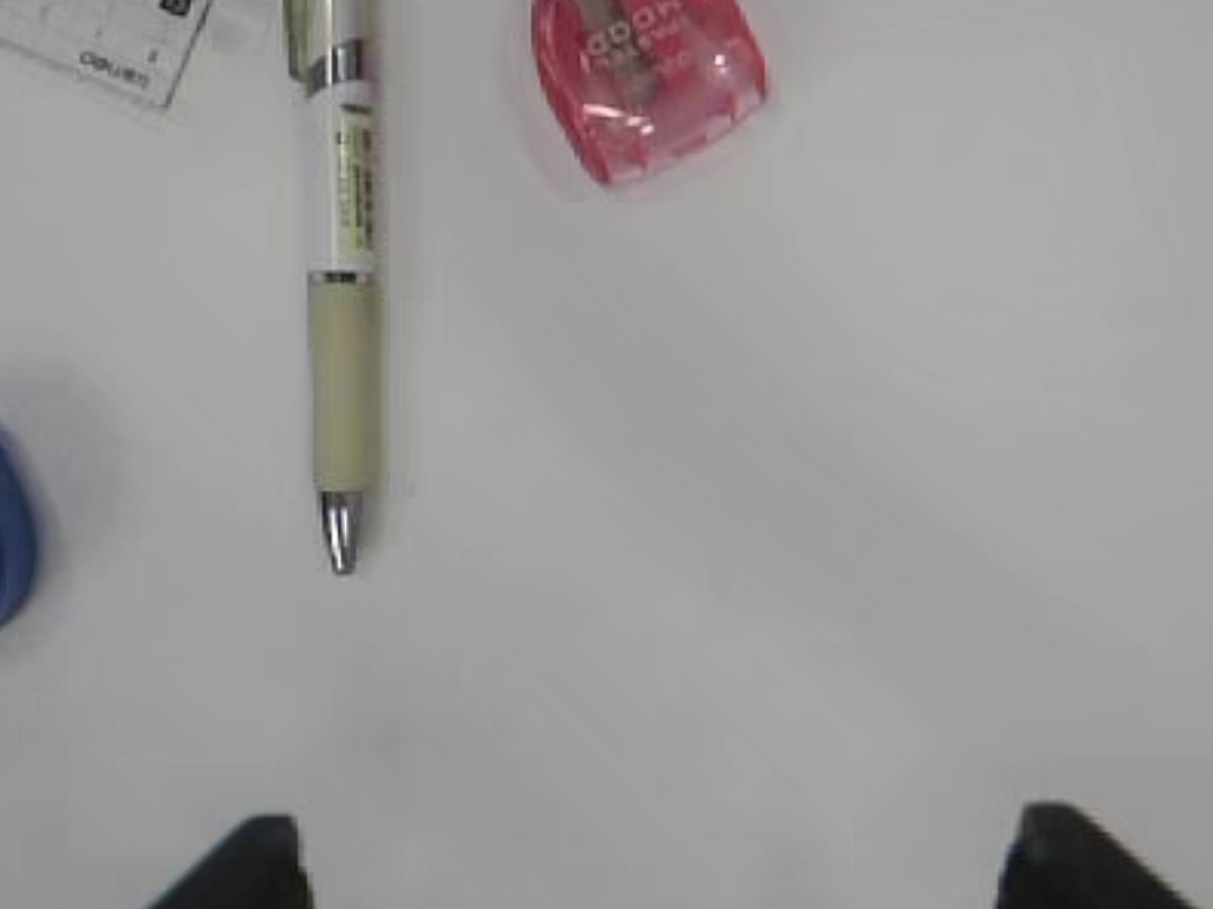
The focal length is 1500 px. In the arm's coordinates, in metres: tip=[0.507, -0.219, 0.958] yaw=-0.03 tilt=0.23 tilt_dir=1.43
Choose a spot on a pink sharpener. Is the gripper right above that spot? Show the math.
Pink sharpener: pixel (649, 47)
Spot straight below the gripper: (609, 497)
Error right in the picture ≈ 0.008 m
Error up in the picture ≈ 0.080 m
Picture right, in the arm's axes = (cos(yaw), sin(yaw)) = (cos(-0.03), sin(-0.03)) = (1.000, -0.030)
Picture up, in the arm's axes = (-sin(yaw), cos(yaw)) = (0.030, 1.000)
Move = error right × picture right + error up × picture up = 0.008 × (1.000, -0.030) + 0.080 × (0.030, 1.000) = (0.010, 0.080) m
Target = tip + move = (0.507, -0.219) + (0.010, 0.080) = (0.517, -0.139) m
Distance to move = √(0.010² + 0.080²) = 0.081 m
Lined up (within 0.02 m)? 0.081 ≥ 0.02, so no
